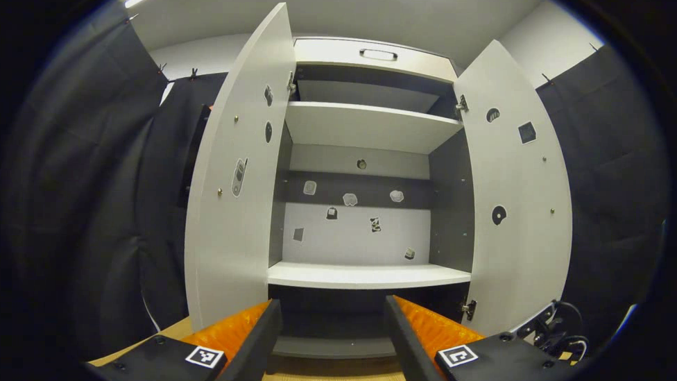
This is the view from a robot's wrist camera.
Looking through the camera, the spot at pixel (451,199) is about 59.6 centimeters away.
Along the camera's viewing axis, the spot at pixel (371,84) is 63.8 centimeters out.
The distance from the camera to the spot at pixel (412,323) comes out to 10.1 centimeters.
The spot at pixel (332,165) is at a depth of 75.8 centimeters.
